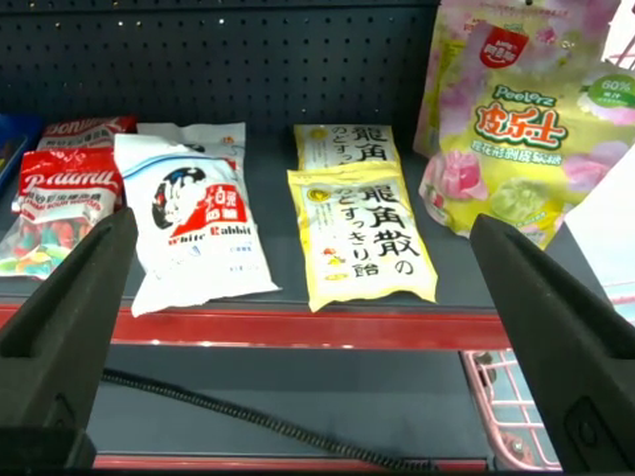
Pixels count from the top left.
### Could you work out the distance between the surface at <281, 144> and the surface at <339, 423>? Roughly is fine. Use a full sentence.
The estimated distance from the surface at <339, 423> to the surface at <281, 144> is 0.37 m.

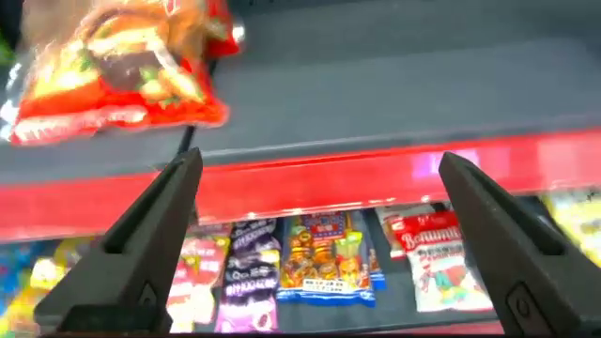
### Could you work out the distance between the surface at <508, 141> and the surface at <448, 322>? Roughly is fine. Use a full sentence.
The estimated distance from the surface at <448, 322> to the surface at <508, 141> is 0.34 m.

